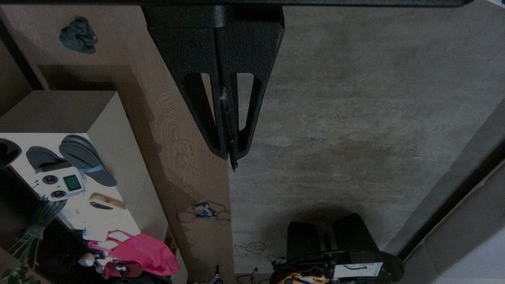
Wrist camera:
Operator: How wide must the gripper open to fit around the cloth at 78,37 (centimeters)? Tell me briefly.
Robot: It measures about 12.6 cm.
